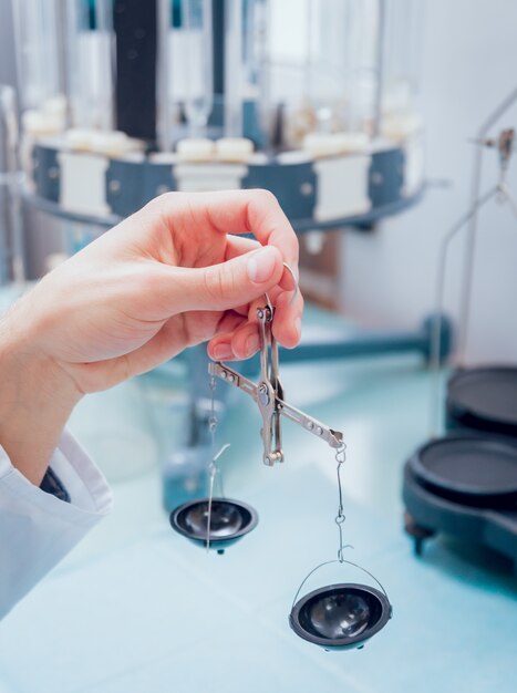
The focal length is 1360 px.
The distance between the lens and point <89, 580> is 85cm.
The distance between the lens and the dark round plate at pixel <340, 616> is 66cm.
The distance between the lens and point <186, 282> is 62cm.
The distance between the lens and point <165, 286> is 62cm.
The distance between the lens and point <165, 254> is 68cm.
